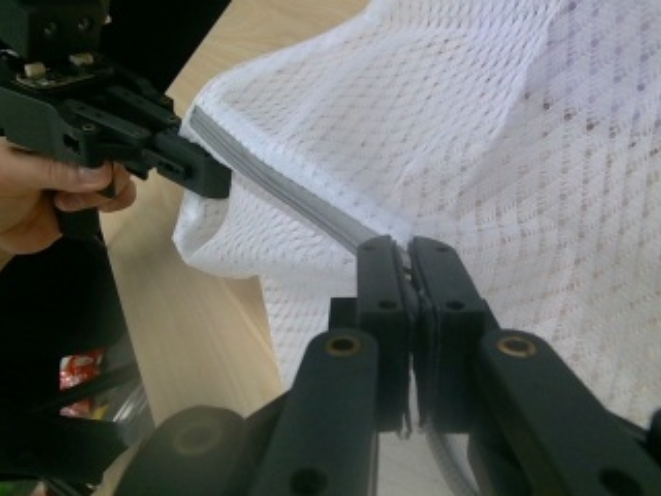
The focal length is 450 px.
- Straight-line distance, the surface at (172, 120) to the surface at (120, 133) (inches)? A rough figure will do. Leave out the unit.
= 1
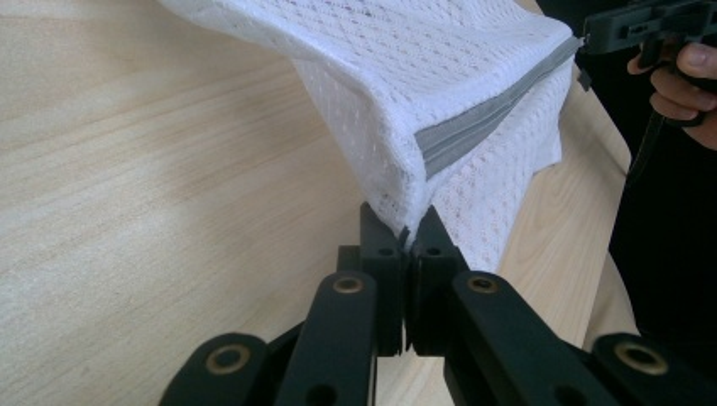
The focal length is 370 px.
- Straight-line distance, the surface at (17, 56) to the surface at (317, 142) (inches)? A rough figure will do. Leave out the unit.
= 4
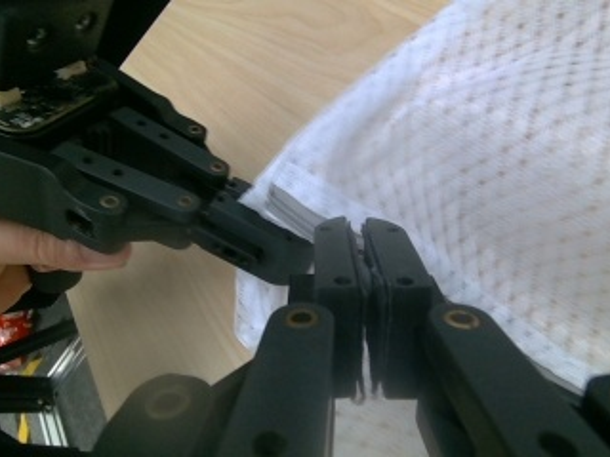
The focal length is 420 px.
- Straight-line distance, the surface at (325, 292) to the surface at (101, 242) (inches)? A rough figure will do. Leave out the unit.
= 3
